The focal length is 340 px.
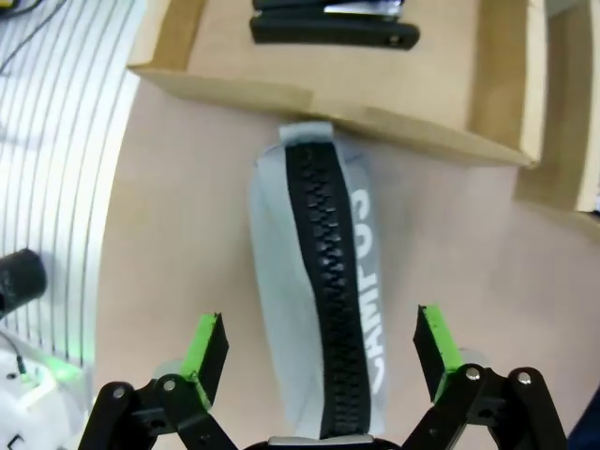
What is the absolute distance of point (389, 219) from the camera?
0.25 m

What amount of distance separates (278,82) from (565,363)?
1.340 ft

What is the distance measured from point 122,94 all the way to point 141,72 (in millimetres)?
261

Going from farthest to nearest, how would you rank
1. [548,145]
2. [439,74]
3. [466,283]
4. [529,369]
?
[466,283] > [439,74] > [548,145] > [529,369]

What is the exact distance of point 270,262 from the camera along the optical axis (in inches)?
7.81

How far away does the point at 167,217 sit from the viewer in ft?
0.83

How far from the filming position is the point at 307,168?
177 mm

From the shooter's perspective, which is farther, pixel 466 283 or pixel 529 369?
pixel 466 283

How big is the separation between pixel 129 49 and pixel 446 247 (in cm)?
43.3

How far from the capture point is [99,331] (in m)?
0.27

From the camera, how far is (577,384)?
0.935 ft

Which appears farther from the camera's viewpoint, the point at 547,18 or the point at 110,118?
the point at 110,118

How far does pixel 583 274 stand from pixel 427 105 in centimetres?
24.0

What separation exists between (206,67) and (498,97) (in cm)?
21.7

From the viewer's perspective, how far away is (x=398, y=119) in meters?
0.17

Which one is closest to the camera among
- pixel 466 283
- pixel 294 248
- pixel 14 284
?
pixel 294 248

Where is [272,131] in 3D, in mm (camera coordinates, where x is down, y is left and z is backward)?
(-74, 20, -244)

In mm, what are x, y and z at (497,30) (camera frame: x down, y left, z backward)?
(-158, -154, -202)

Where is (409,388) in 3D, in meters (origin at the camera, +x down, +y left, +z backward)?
(0.143, -0.100, -0.279)

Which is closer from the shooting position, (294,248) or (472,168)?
(294,248)

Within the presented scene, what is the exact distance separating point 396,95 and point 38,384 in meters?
0.62

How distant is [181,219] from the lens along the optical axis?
0.26 m

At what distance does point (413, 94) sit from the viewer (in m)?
0.24
